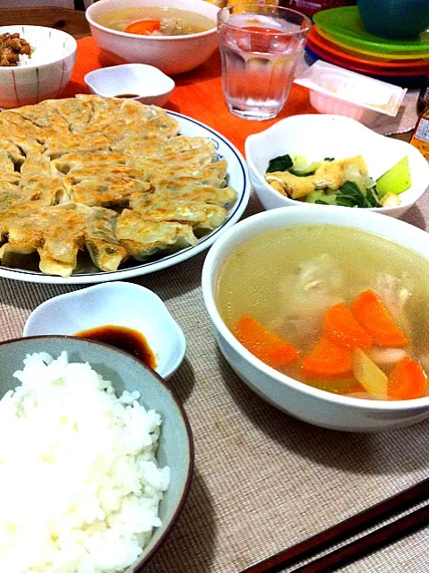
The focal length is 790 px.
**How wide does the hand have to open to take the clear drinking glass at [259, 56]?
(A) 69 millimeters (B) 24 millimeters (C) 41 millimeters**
A

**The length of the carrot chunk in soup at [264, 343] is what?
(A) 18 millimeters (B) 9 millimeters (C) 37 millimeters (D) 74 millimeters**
C

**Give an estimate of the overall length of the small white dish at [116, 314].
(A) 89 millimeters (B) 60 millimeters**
A

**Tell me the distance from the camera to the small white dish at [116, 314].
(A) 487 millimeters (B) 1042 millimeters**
A

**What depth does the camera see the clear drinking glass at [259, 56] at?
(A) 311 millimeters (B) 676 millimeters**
B

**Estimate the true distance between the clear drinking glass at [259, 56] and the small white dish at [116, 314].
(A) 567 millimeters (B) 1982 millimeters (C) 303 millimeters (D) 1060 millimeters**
C

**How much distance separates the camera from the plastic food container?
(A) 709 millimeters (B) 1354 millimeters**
A

